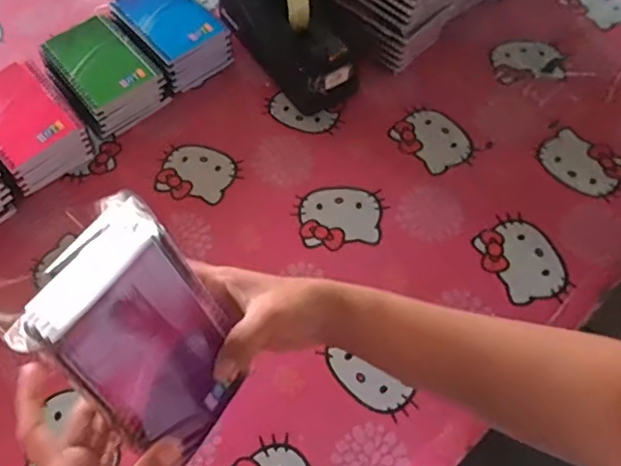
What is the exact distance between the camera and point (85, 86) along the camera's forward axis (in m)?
0.548

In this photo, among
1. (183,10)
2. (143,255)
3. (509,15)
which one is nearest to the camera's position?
(143,255)

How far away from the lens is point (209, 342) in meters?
0.361

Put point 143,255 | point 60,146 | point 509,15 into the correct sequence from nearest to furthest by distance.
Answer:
point 143,255, point 60,146, point 509,15

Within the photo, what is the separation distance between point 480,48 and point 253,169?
1.070ft

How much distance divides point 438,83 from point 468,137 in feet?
0.242

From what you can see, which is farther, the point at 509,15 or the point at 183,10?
the point at 509,15

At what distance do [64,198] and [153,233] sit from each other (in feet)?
0.975

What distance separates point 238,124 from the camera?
24.39 inches

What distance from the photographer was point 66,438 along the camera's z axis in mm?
348

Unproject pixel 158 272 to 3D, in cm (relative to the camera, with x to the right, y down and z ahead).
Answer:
(-9.4, 2.3, 32.6)

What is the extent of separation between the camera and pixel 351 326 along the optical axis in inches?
16.03

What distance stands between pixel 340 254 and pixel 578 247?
0.732 feet

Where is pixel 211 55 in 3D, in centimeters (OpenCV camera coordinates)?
(-11.9, -21.1, 62.1)

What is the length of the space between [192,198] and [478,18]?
43.9 centimetres

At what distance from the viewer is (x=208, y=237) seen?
555mm

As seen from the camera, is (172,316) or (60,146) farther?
(60,146)

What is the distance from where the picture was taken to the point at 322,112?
638mm

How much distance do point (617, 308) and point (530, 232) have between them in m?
1.540

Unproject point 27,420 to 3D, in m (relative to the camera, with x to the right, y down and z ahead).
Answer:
(-0.180, 0.118, 0.334)

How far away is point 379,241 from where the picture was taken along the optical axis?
0.579 meters

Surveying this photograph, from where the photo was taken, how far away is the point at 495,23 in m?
0.734

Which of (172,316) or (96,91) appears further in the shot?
(96,91)
